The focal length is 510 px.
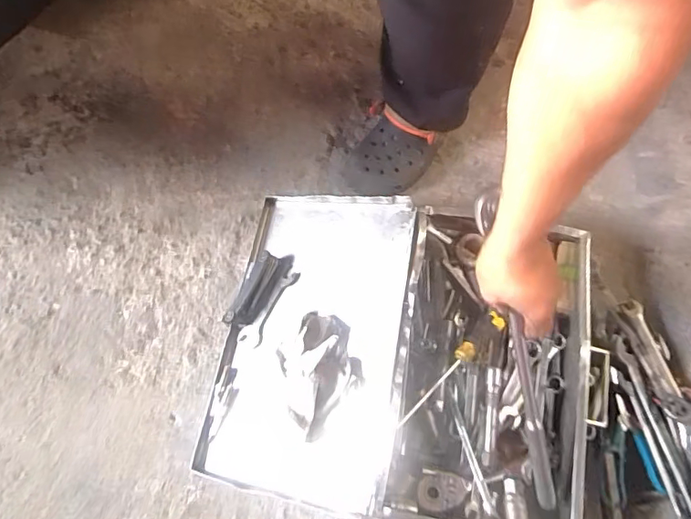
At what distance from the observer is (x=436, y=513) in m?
0.644

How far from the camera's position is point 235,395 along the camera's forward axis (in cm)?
70.7

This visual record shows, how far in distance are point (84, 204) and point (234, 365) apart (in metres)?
0.381

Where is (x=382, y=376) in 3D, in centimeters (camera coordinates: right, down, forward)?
(4.8, 14.8, 65.7)

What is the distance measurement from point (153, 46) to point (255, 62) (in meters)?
0.185

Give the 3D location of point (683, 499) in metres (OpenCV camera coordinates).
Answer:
(0.430, 0.304, 0.659)

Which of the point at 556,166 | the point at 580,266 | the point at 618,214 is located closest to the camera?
the point at 556,166

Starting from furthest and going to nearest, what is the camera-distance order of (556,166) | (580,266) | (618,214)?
(618,214) > (580,266) > (556,166)

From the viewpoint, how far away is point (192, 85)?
900 millimetres

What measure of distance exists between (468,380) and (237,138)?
53.9 cm

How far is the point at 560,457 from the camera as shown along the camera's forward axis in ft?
2.254

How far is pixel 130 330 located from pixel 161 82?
43.5cm

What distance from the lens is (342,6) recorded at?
95.5cm

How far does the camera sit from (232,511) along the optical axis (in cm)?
71.8

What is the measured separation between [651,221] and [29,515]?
99.5 centimetres

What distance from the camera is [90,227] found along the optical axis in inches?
32.97

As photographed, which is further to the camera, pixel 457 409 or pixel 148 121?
pixel 148 121

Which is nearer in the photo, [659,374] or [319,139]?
[659,374]

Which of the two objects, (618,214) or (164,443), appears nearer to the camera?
(164,443)

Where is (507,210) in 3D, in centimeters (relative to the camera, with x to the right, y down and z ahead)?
(13.9, -4.2, 43.4)

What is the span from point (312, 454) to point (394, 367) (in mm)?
149

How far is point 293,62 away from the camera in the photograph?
0.914 meters

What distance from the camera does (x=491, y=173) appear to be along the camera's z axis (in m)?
0.840
